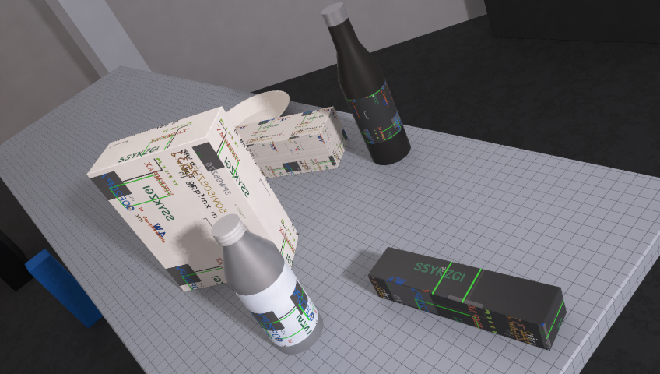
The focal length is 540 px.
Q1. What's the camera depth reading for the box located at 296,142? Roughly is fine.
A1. 32 inches or so.

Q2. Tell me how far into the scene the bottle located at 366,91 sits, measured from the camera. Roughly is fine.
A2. Close to 28 inches.

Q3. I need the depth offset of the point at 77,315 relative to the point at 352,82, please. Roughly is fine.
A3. Around 53 inches, I think.

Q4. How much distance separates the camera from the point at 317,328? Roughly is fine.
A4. The point at 317,328 sits about 23 inches away.

